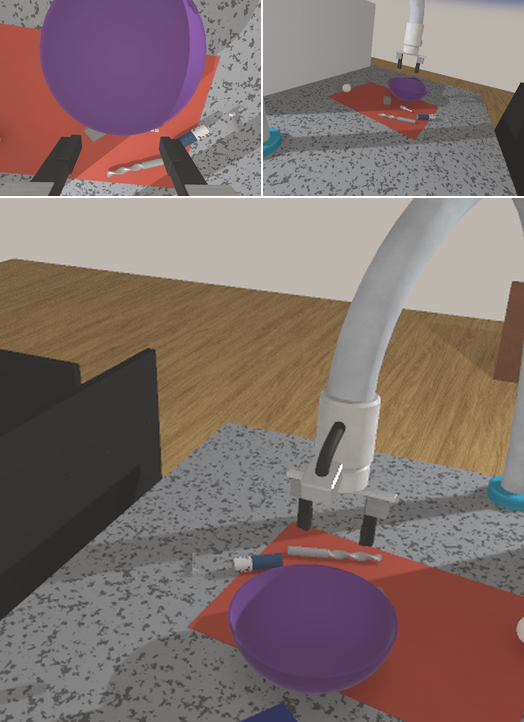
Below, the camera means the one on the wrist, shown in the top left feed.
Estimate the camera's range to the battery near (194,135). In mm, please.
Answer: 264 mm
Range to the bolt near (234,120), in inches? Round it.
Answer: 11 in
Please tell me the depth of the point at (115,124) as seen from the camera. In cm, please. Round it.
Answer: 21 cm
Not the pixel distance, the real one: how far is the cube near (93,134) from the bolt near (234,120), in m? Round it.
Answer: 0.26 m
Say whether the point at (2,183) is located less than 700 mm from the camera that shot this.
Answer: Yes
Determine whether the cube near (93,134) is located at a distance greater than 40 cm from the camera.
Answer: No
